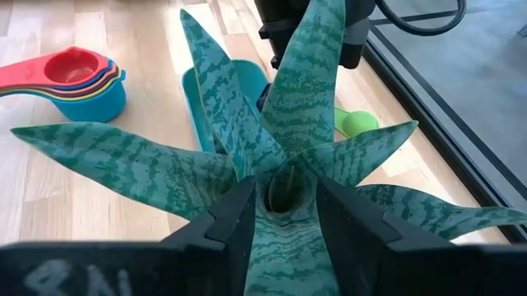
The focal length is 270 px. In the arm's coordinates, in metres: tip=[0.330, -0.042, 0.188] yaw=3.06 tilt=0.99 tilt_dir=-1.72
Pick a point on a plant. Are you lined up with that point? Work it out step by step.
Plant: pixel (280, 164)
Spot straight below the gripper: (257, 275)
Gap right in the picture ≈ 0.001 m
Gap up in the picture ≈ 0.033 m
Picture right, in the arm's axes = (cos(yaw), sin(yaw)) = (cos(3.06), sin(3.06)) = (-0.997, 0.082)
Picture up, in the arm's axes = (-sin(yaw), cos(yaw)) = (-0.082, -0.997)
Move = gap right × picture right + gap up × picture up = 0.001 × (-0.997, 0.082) + 0.033 × (-0.082, -0.997) = (-0.004, -0.033) m
Target = tip + move = (0.330, -0.042) + (-0.004, -0.033) = (0.326, -0.075) m
Length of the move = √((-0.004)² + (-0.033)²) = 0.033 m
Lined up (within 0.02 m)? 0.033 ≥ 0.02, so no
